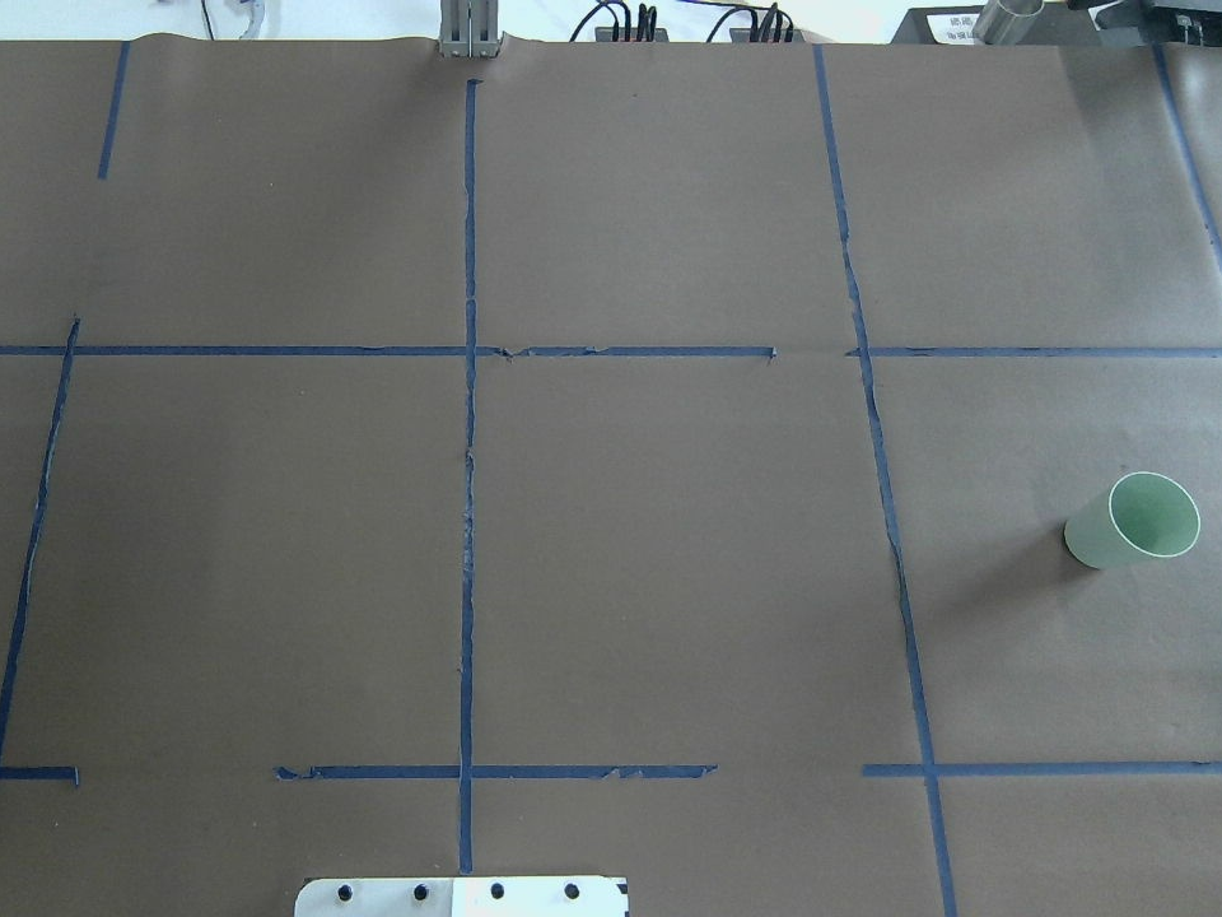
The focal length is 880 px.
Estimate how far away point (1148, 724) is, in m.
0.778
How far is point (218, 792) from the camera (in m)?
0.746
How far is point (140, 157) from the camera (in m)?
0.974
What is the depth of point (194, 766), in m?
0.758
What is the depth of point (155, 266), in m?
0.931
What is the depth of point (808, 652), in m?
0.794
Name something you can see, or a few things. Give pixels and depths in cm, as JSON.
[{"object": "steel tumbler cup", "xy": [996, 24], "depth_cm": 107.7}, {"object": "aluminium frame post", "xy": [469, 28], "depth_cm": 99.2}, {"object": "green plastic cup", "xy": [1146, 516], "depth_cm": 80.0}]
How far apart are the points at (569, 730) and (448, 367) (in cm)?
36.7
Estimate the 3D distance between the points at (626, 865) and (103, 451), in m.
0.610
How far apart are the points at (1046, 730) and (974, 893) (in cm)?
15.5
